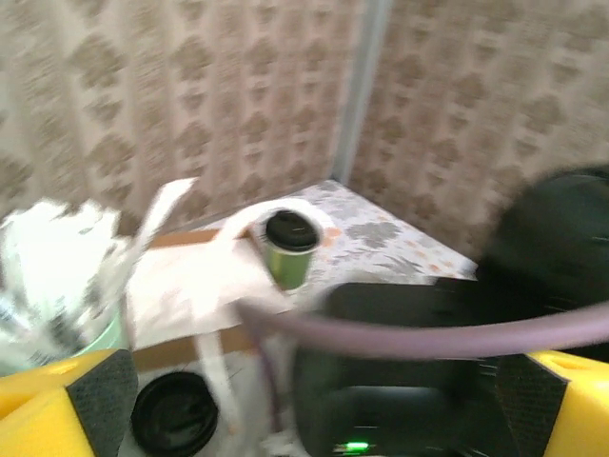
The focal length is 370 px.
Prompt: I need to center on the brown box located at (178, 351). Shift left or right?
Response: Easy: left.

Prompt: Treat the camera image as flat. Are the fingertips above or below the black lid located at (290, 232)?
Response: The fingertips appear below the black lid located at (290, 232) in the camera image.

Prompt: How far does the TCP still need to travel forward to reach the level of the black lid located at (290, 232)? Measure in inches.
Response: Around 16.3 in to go.

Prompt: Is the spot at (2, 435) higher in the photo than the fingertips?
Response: No.

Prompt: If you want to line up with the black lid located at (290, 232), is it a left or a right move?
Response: Confirmed: left.

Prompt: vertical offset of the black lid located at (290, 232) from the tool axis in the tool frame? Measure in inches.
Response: Move 6.6 in down.

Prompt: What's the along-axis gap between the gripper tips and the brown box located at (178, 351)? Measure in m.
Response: About 0.272 m.

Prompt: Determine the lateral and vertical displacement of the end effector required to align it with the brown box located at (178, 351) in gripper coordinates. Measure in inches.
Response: You'd move 6.4 in left and 10.3 in down.

